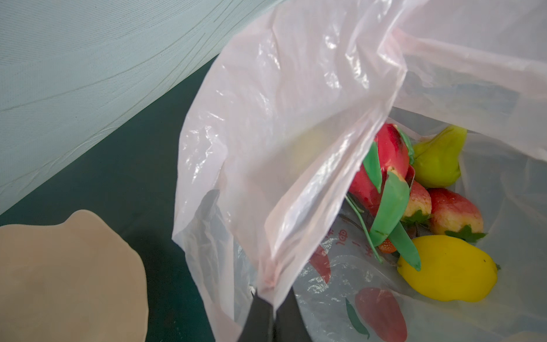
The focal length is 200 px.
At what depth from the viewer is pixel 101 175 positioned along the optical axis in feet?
1.053

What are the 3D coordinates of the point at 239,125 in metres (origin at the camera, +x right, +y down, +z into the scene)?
(-0.021, -0.027, 0.122)

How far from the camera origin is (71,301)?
0.244m

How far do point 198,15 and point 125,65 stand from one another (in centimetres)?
16.0

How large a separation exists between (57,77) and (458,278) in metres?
0.545

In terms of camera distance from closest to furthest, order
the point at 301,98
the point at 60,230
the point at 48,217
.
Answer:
the point at 301,98, the point at 60,230, the point at 48,217

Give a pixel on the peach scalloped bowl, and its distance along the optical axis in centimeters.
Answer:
[65, 284], 24.8 centimeters

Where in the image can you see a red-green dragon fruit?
(387, 159)

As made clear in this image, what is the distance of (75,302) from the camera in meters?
0.244

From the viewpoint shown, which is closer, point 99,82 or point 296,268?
point 296,268

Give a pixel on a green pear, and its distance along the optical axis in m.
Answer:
[440, 159], 0.255 m

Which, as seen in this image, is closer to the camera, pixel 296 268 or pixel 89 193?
pixel 296 268

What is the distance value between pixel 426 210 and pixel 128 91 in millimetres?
496

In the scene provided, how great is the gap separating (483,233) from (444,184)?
0.209 feet

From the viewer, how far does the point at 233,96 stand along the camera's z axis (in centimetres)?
11.8

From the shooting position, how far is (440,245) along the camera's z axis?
21.7 centimetres

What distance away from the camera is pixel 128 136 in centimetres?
34.9

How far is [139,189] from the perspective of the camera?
0.310 m

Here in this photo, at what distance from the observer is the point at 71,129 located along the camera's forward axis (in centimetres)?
31.6

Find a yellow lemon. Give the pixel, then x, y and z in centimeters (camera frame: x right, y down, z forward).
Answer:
[447, 268], at (18.3, 9.6, 20.7)

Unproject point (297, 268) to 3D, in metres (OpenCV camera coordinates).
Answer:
(0.010, 0.038, 0.081)
